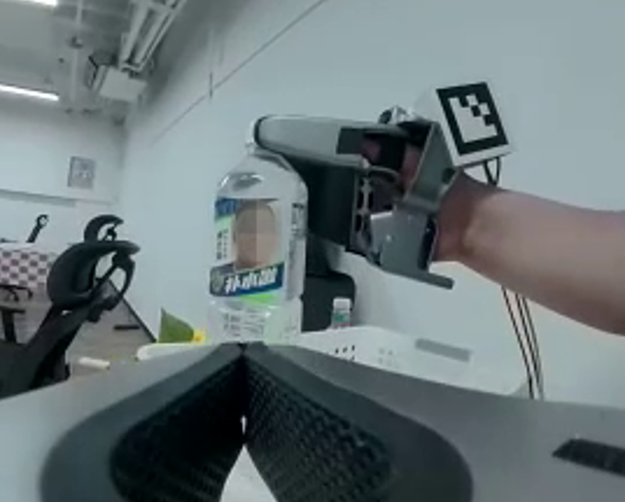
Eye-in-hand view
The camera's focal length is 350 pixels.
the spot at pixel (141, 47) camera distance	2.7m
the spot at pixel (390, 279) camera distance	1.1m
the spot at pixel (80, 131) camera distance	4.9m
